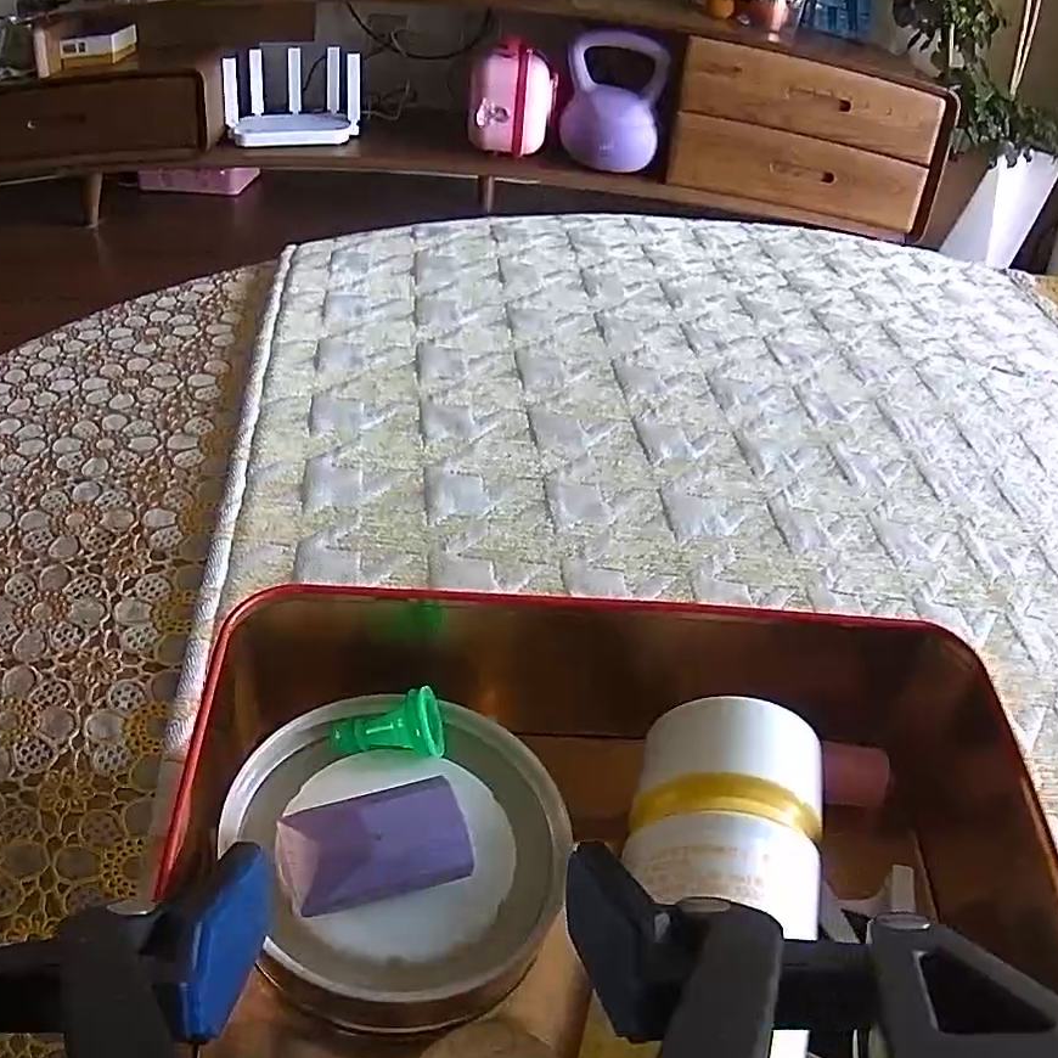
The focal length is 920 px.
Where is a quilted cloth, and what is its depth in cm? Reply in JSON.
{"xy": [614, 407], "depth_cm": 36.1}
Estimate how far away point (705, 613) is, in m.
0.200
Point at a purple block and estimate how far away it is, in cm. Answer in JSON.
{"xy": [371, 847], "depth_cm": 18.3}
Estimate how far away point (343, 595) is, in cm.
20.0
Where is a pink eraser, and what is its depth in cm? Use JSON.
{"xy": [851, 770], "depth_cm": 22.0}
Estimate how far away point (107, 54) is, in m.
1.353
